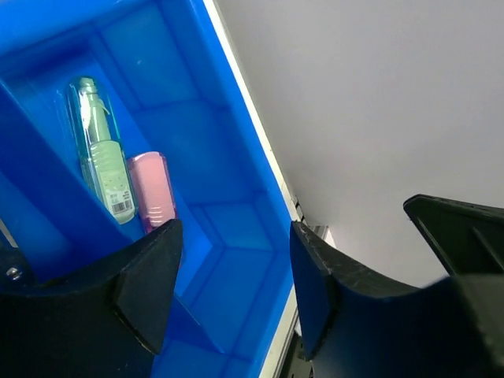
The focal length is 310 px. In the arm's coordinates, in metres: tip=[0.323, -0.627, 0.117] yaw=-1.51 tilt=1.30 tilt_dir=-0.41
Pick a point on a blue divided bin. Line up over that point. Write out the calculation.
Blue divided bin: pixel (154, 51)
Where the gripper would land: (121, 228)
Gap right in the image: about -0.023 m (as if seen from straight overhead; perspective puts the point's pixel right of the landing spot)
Gap up in the image: about 0.093 m
Image right, in the arm's axes = (cos(yaw), sin(yaw)) = (cos(-1.51), sin(-1.51)) = (0.061, -0.998)
Image up, in the arm's axes = (-sin(yaw), cos(yaw)) = (0.998, 0.061)
Move = gap right * image right + gap up * image up = -0.023 * (0.061, -0.998) + 0.093 * (0.998, 0.061) = (0.091, 0.029) m
Goal = tip + move = (0.323, -0.627) + (0.091, 0.029) = (0.414, -0.598) m
Distance to move = sqrt(0.091^2 + 0.029^2) = 0.096 m
Lined up already (within 0.02 m)? 0.096 >= 0.02, so no
